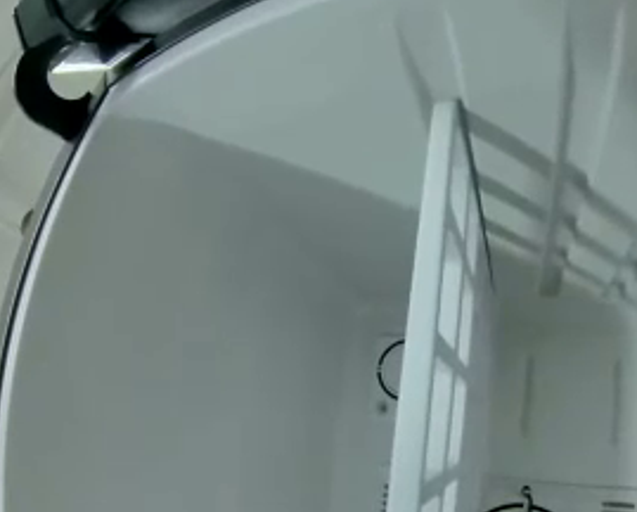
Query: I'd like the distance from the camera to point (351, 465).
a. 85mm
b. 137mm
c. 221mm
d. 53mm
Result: c
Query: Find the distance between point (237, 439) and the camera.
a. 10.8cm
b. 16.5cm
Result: b
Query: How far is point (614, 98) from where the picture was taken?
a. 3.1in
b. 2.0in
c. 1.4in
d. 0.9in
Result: a
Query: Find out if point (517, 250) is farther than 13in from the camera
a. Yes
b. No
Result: b
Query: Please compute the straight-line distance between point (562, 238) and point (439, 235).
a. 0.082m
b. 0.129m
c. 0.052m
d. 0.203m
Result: a
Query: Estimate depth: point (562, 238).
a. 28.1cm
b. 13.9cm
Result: b
